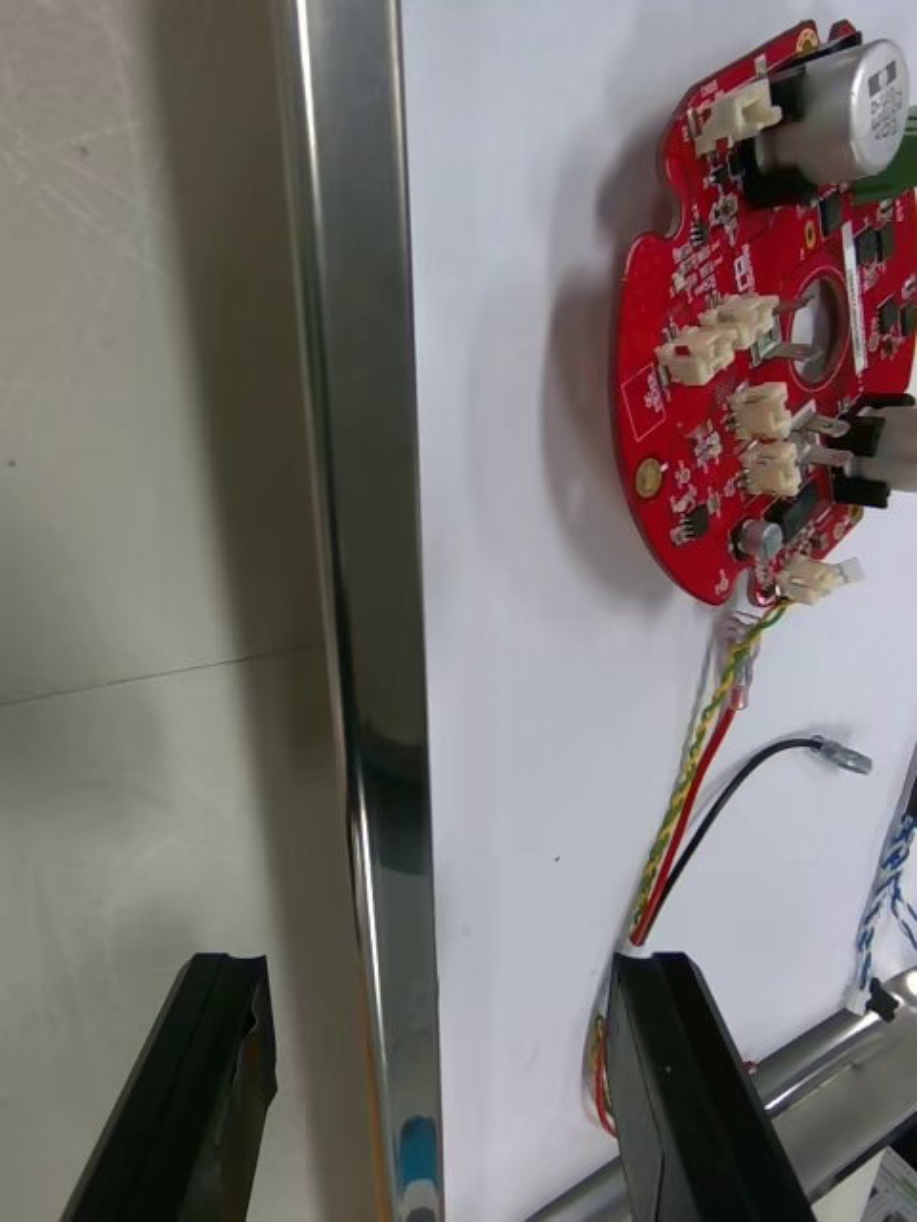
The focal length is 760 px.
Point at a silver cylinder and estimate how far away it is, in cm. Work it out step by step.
Position in the image: (854, 111)
Opposite edges: (820, 57), (850, 179)
Size in pixels = √((850 − 820)² + (179 − 57)²) = 126 px
Physical size ≈ 1.8 cm
Distance from the camera = focal length × physical size / size in pixels = 760 × 1.8 / 126 = 10.9 cm
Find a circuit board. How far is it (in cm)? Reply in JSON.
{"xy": [682, 472], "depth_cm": 12.8}
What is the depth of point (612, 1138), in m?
0.226
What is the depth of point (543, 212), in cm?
11.3
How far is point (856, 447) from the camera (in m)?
0.140
